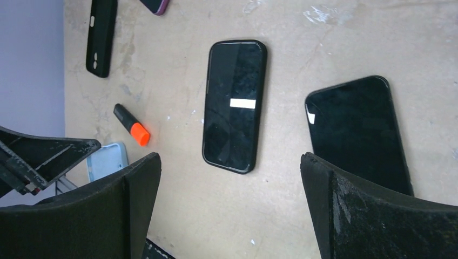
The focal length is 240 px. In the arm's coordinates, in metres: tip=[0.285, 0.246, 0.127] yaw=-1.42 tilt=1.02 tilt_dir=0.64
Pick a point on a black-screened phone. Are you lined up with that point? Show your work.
Black-screened phone: pixel (237, 59)
Going straight down, the gripper lands at: (299, 143)
Error right in the image ~ -0.067 m
Error up in the image ~ 0.092 m
Image right, in the arm's axes = (cos(yaw), sin(yaw)) = (cos(-1.42), sin(-1.42)) = (0.150, -0.989)
Image up, in the arm's axes = (-sin(yaw), cos(yaw)) = (0.989, 0.150)
Move = error right * image right + error up * image up = -0.067 * (0.150, -0.989) + 0.092 * (0.989, 0.150) = (0.081, 0.080) m
Goal = tip + move = (0.285, 0.246) + (0.081, 0.080) = (0.366, 0.326) m
Distance to move = sqrt(0.081**2 + 0.080**2) = 0.114 m
Lined up (within 0.02 m)? 0.114 >= 0.02, so no
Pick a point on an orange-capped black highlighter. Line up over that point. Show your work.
Orange-capped black highlighter: pixel (126, 118)
Going straight down, the gripper lands at: (299, 143)
Error right in the image ~ -0.296 m
Error up in the image ~ 0.028 m
Image right, in the arm's axes = (cos(yaw), sin(yaw)) = (cos(-1.42), sin(-1.42)) = (0.150, -0.989)
Image up, in the arm's axes = (-sin(yaw), cos(yaw)) = (0.989, 0.150)
Move = error right * image right + error up * image up = -0.296 * (0.150, -0.989) + 0.028 * (0.989, 0.150) = (-0.017, 0.297) m
Goal = tip + move = (0.285, 0.246) + (-0.017, 0.297) = (0.268, 0.543) m
Distance to move = sqrt((-0.017)**2 + 0.297**2) = 0.297 m
Already lined up (within 0.02 m)? 0.297 >= 0.02, so no
